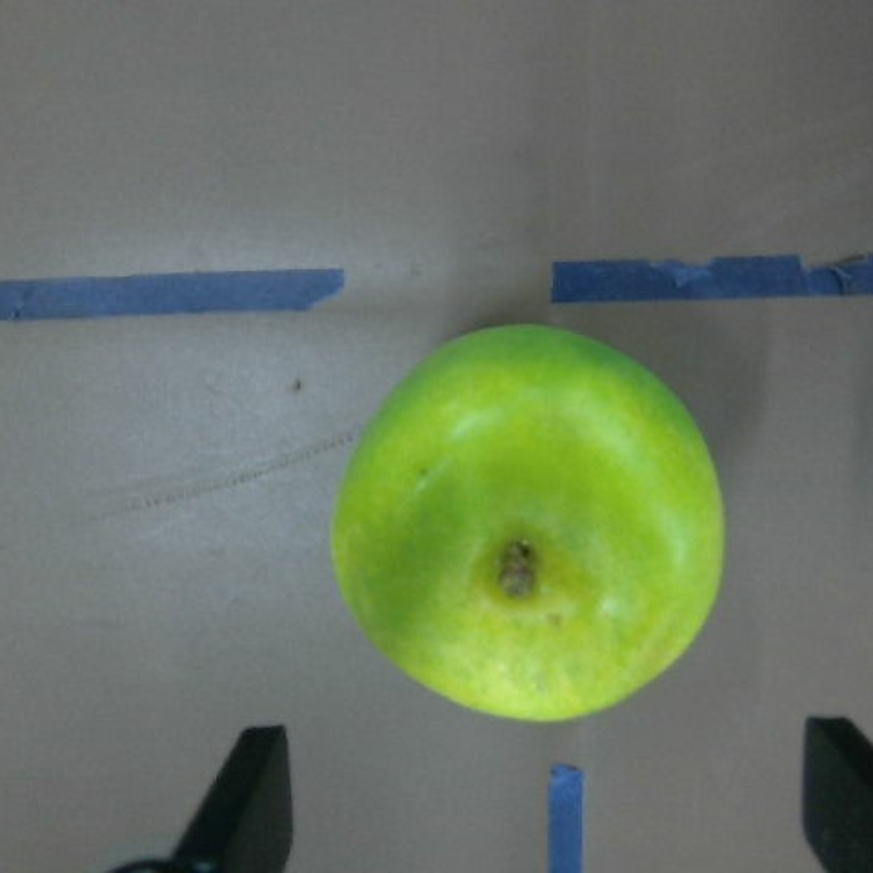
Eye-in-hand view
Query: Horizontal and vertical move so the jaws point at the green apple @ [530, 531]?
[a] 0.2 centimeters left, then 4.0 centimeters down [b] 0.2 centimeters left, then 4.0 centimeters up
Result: [b]
